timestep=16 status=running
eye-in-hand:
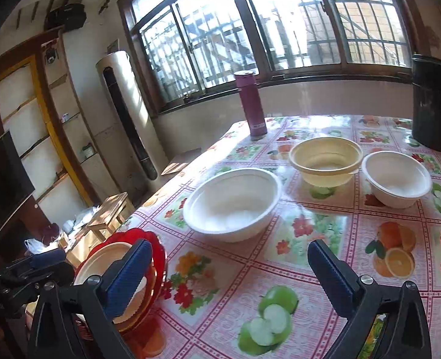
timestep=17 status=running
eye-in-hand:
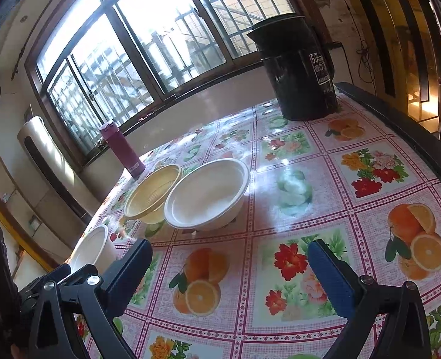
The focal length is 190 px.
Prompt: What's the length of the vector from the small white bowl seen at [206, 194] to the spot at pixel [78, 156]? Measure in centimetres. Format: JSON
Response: {"estimate_cm": 221.3}

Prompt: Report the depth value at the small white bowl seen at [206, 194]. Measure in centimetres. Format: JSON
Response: {"estimate_cm": 30.4}

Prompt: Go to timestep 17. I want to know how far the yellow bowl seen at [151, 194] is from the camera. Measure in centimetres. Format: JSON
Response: {"estimate_cm": 40.3}

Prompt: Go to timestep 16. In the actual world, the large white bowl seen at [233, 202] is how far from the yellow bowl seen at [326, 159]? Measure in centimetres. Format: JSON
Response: {"estimate_cm": 21.9}

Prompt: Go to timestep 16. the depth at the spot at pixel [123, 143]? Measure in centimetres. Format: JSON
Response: {"estimate_cm": 197.3}

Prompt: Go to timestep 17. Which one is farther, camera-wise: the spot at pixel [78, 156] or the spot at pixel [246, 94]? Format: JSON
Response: {"estimate": "spot at pixel [78, 156]"}

